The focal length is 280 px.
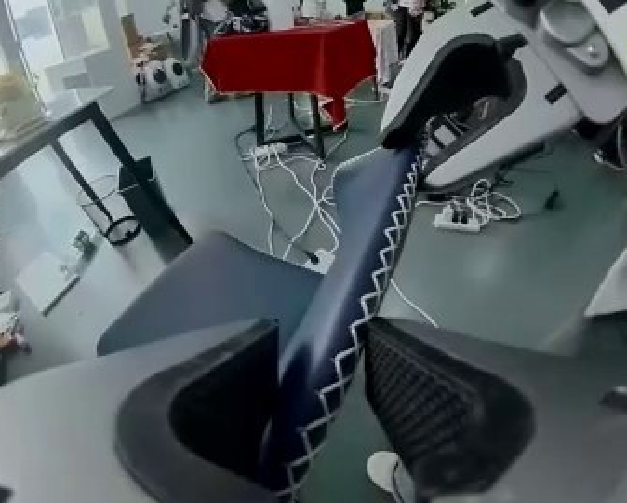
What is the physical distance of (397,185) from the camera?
0.144 m

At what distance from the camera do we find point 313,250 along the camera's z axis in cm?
117.1

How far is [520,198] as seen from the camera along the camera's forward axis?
4.117 ft

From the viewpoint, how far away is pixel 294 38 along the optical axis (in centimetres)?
100.2

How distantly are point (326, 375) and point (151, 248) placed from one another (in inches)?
54.08

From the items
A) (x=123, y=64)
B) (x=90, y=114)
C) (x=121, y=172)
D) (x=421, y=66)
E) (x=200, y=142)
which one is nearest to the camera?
(x=421, y=66)

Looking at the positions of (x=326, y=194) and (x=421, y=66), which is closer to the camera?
(x=421, y=66)

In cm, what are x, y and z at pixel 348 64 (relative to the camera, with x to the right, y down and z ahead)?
(18.5, -95.2, 121.5)

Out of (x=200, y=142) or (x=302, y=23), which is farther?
(x=200, y=142)

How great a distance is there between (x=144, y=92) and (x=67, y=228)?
225.6 centimetres

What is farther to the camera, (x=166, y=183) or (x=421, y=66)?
(x=166, y=183)

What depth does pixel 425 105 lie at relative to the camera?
0.507 ft

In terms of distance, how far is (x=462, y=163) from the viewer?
0.135 meters

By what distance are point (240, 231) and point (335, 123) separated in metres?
0.697

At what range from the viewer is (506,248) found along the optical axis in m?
1.074

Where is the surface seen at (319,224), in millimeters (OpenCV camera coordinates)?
(25, -120, 1267)

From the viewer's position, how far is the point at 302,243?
1199 mm

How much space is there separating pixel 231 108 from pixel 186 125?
1.472 feet

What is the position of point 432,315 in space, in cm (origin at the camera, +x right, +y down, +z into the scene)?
(40.7, 23.4, 95.0)

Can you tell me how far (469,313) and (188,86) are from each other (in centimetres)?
378.8

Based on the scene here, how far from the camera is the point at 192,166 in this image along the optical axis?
5.537 ft

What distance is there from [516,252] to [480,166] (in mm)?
1208

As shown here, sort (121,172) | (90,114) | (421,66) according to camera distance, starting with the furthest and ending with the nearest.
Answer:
(121,172) > (90,114) > (421,66)
